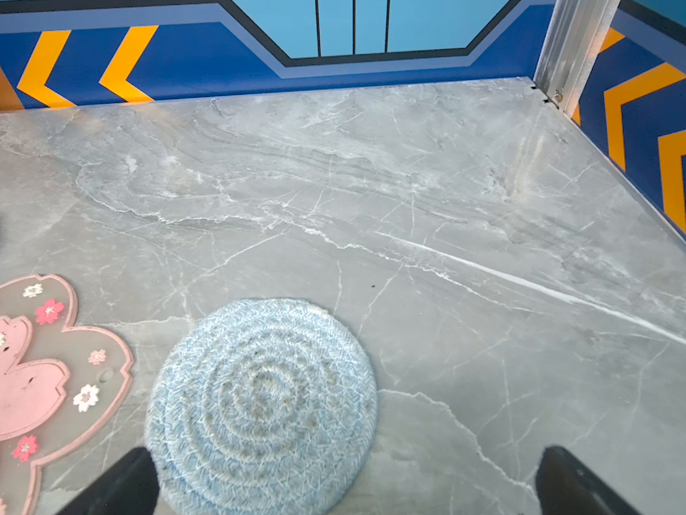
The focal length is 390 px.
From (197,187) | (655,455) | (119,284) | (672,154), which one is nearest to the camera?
(655,455)

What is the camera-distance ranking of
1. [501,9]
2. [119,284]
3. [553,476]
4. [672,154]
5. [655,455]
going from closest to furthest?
[553,476] → [655,455] → [119,284] → [672,154] → [501,9]

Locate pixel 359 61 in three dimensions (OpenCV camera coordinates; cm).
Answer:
(1.8, -20.2, 42.1)

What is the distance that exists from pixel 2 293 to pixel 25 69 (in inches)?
11.14

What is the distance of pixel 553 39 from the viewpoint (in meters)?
0.414

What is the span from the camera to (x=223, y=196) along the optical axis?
11.30 inches

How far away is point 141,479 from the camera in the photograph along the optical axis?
0.091 m

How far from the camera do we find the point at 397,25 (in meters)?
0.401

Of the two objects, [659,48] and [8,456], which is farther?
[659,48]

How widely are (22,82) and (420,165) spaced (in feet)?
1.370

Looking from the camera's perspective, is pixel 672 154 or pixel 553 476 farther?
pixel 672 154

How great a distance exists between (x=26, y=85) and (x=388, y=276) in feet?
1.423

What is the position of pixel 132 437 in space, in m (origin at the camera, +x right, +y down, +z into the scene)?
(-0.095, 0.075, 0.179)

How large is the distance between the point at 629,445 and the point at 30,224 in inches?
14.63

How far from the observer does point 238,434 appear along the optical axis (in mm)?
178

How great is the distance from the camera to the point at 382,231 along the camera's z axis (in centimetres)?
26.2

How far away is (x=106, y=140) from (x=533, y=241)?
35.4 centimetres

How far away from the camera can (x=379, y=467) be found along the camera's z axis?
0.170m

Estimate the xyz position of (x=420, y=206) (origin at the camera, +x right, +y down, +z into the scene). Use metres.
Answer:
(0.055, -0.034, 0.277)

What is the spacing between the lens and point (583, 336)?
0.209 meters

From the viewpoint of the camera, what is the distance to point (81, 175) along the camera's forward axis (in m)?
0.307

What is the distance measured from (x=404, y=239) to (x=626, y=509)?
0.193 metres

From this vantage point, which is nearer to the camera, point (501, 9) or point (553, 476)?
point (553, 476)
